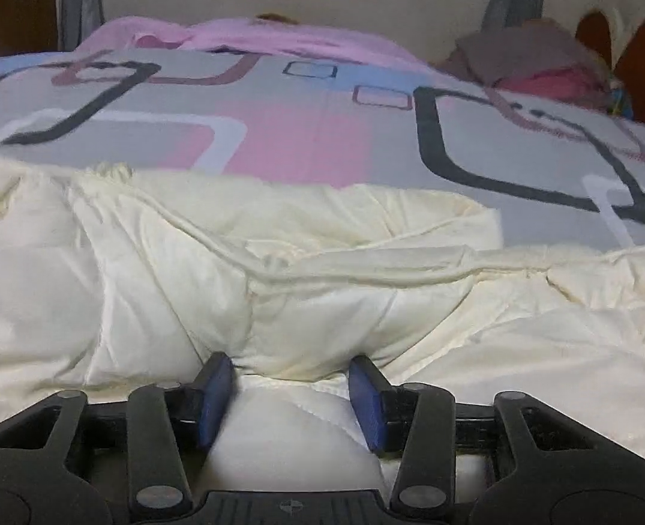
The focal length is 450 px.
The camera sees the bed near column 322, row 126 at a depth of 382 mm.
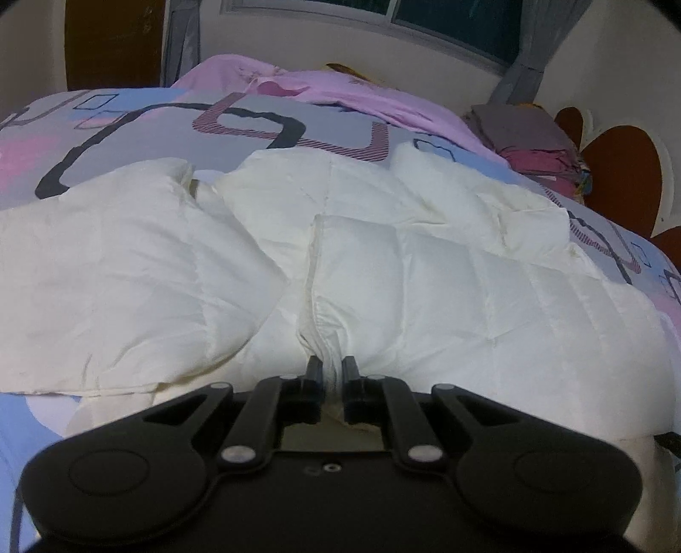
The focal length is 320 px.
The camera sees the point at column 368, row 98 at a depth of 548 mm.
